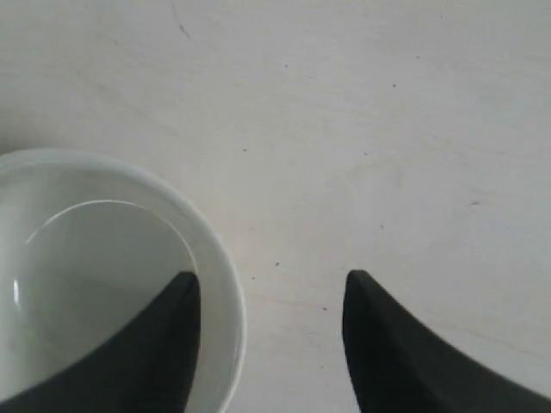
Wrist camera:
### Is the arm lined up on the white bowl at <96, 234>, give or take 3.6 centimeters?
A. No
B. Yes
A

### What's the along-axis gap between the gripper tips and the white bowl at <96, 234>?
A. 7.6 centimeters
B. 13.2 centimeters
A

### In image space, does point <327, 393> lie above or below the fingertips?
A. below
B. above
A

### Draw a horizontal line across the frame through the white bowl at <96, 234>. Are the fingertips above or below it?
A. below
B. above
A

